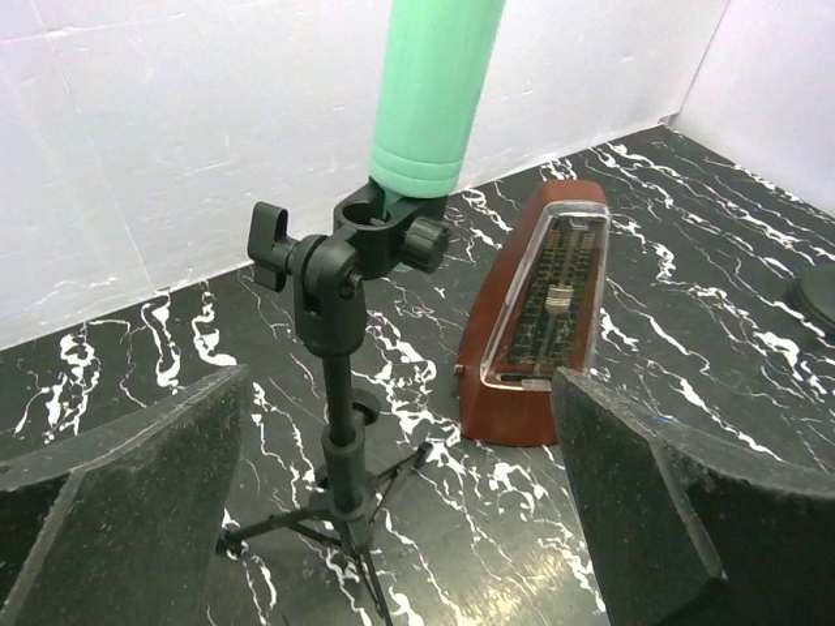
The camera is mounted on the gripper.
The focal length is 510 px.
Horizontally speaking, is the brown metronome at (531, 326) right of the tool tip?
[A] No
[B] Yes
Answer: [B]
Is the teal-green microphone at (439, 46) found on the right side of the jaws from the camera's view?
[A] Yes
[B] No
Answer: [A]
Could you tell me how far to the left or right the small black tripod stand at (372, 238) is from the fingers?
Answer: left by 0.4 inches
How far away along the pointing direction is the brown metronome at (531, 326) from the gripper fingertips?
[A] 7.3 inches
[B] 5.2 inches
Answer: [B]
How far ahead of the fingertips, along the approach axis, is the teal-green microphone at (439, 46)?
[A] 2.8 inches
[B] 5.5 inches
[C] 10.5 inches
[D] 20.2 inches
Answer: [A]
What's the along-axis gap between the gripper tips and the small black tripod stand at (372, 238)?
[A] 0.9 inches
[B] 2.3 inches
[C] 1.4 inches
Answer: [C]
